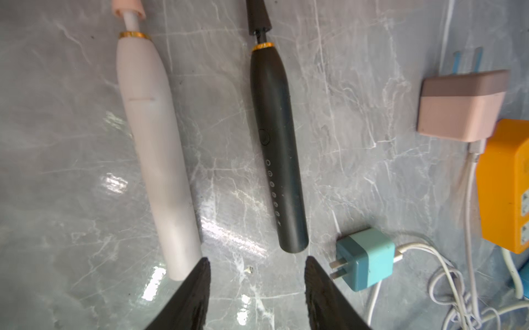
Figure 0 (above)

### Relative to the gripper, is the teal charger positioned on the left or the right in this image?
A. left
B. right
B

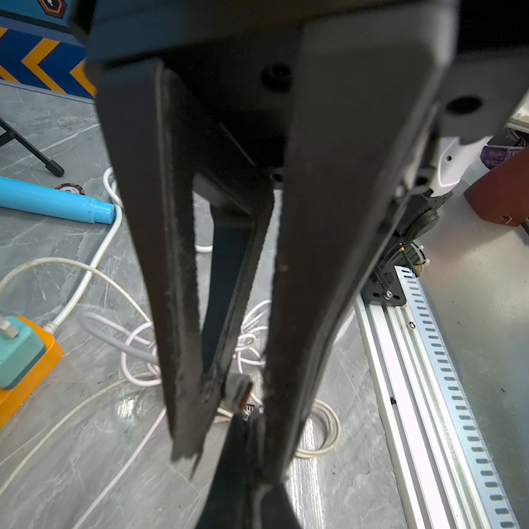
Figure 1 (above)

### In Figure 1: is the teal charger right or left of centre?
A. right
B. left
B

